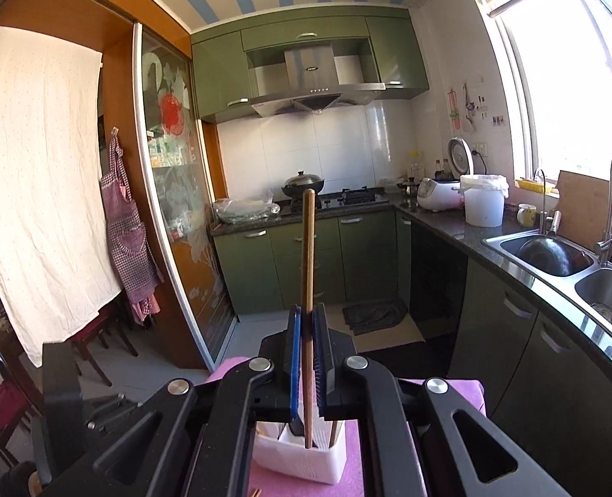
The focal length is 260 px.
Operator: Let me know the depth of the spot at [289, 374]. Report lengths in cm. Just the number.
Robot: 7.5
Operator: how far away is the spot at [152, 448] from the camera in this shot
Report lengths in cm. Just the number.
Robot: 3.9
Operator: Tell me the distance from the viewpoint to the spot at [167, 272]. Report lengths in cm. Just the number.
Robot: 121.6
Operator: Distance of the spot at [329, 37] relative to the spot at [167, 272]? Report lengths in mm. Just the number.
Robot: 1891
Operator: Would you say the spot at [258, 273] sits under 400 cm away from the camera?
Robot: yes
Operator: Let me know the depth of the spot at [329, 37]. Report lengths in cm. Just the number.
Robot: 141.0
